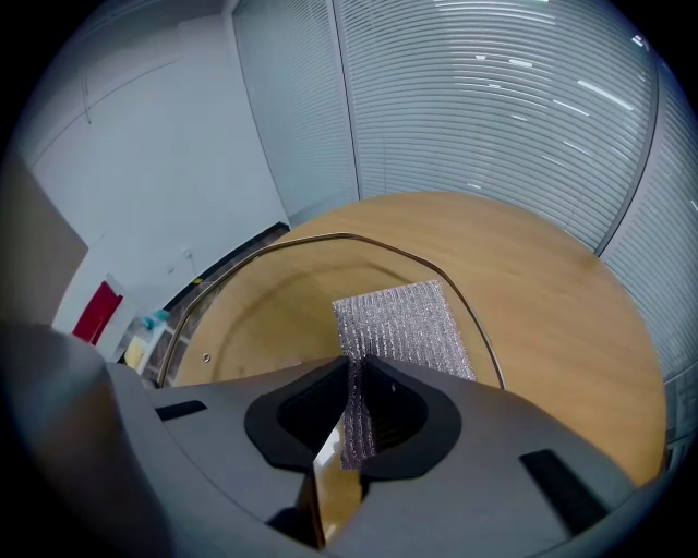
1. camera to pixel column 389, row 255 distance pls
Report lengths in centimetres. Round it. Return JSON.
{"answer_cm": 27}
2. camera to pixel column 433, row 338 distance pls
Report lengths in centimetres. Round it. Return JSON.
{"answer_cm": 11}
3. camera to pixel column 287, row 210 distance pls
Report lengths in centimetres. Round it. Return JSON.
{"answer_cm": 156}
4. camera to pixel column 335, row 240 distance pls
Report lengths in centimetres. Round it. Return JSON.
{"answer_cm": 31}
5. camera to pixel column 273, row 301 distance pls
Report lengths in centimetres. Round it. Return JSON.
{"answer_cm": 22}
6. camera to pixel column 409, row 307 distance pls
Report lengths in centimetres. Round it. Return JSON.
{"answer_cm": 12}
